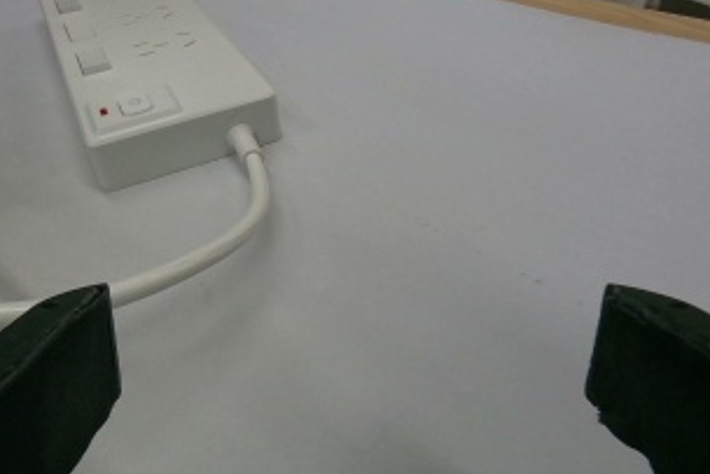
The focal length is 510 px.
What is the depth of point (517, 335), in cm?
16.5
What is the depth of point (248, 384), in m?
0.157
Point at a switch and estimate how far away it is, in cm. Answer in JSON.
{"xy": [94, 64], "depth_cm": 25.3}
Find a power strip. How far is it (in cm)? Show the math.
Location: (162, 82)
Edges: (71, 92), (227, 42)
Size in pixels = √((227 - 71)² + (92 - 42)²) = 164 px
Physical size ≈ 8.1 cm
Depth = focal length × physical size / size in pixels = 510 × 8.1 / 164 = 25.2 cm
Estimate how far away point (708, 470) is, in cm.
6.1
